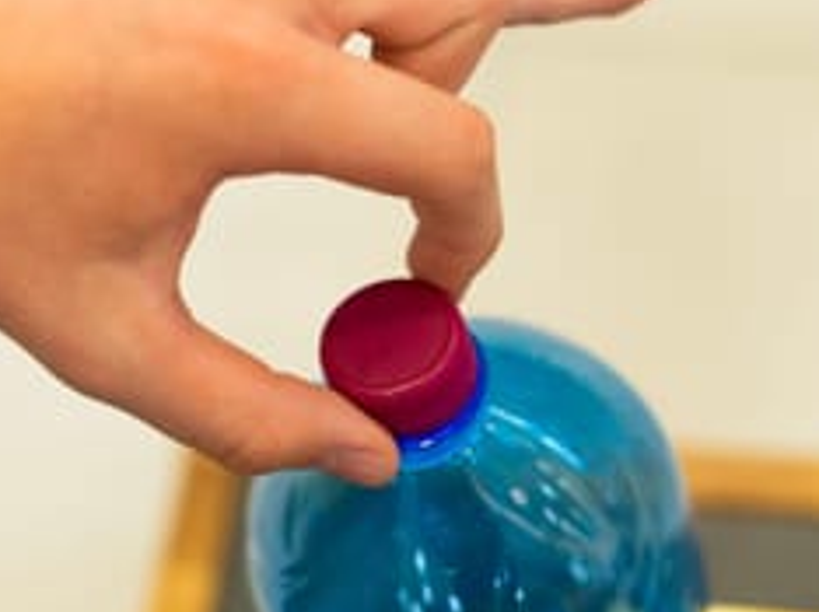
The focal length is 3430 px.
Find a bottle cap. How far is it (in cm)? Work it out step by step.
Pixel: (400, 354)
Edges: (344, 302), (460, 410)
Span in pixels = √((460 − 344)² + (410 − 302)²) = 158 px
True span ≈ 3.1 cm
Distance = focal length × true span / span in pixels = 3430 × 3.1 / 158 = 67.3 cm
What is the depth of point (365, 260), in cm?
94.6
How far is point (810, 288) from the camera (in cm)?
91.3
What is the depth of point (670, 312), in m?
0.92
